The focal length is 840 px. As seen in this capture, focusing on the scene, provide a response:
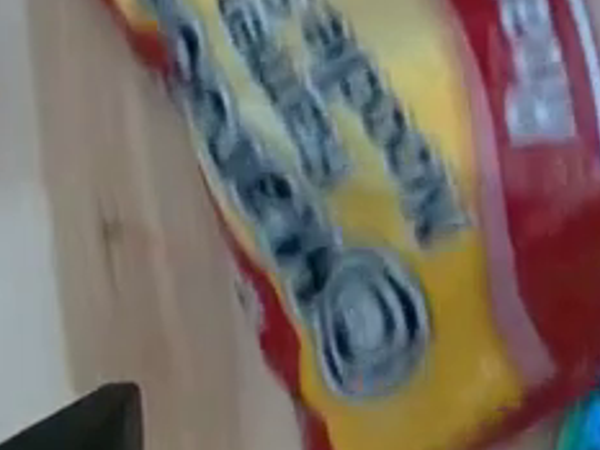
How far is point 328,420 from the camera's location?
130 millimetres

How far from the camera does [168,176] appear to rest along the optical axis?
0.182 metres

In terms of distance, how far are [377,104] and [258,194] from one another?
0.025 meters

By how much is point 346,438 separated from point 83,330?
8.0 cm

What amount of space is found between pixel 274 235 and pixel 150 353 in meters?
0.062

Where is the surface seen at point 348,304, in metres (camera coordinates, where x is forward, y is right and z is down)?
(0.126, 0.007, 0.012)

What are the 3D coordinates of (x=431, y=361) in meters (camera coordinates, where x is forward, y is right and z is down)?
(0.122, 0.019, 0.020)

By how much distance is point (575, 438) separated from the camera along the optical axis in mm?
158

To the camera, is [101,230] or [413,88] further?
[101,230]

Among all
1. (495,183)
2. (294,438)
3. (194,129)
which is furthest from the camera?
(294,438)

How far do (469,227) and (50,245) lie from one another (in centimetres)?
10.6

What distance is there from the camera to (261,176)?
13.3cm

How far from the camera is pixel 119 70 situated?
18.5 cm

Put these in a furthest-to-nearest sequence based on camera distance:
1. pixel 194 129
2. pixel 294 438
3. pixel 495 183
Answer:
pixel 294 438 → pixel 194 129 → pixel 495 183

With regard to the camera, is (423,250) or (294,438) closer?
(423,250)

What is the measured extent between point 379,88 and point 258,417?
84mm

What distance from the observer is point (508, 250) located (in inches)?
4.61

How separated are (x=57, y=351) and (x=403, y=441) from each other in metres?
0.093

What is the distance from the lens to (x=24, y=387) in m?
0.189

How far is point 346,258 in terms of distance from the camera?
0.126m

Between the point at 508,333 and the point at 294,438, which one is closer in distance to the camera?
the point at 508,333

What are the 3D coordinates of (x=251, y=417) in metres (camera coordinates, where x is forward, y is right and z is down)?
(0.177, -0.011, 0.041)

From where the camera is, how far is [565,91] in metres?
0.116
